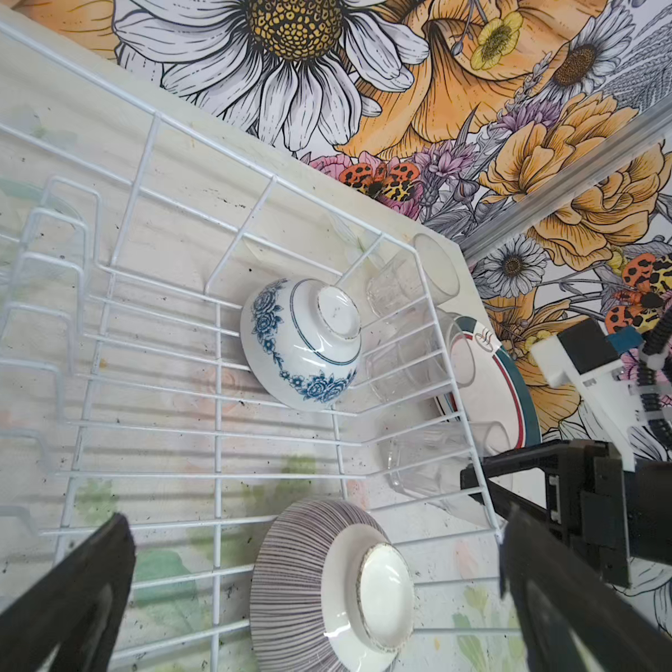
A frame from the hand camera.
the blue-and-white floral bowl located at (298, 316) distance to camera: 28.7 centimetres.
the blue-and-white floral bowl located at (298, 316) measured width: 9.3 centimetres.
